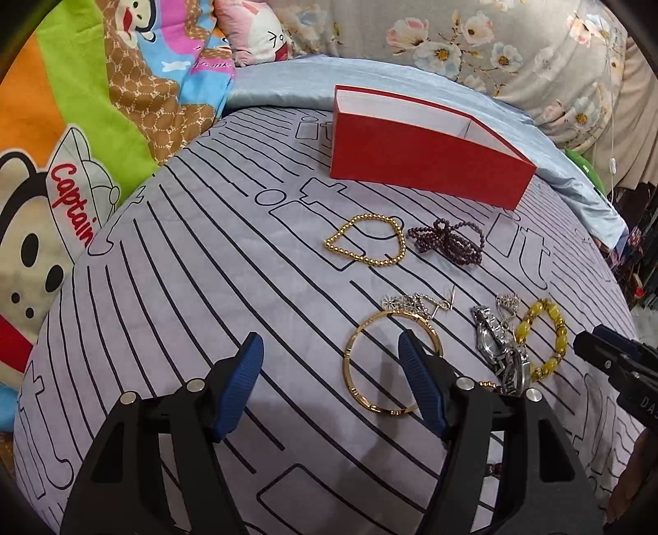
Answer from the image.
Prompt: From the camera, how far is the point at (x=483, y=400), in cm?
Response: 6.2cm.

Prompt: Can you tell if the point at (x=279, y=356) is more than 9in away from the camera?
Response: No.

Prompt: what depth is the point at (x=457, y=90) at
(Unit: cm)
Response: 74.7cm.

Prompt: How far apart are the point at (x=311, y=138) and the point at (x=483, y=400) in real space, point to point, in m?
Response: 0.319m.

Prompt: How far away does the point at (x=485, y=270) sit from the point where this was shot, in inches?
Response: 6.9in.

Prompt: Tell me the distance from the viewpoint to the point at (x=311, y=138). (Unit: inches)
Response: 11.6in.

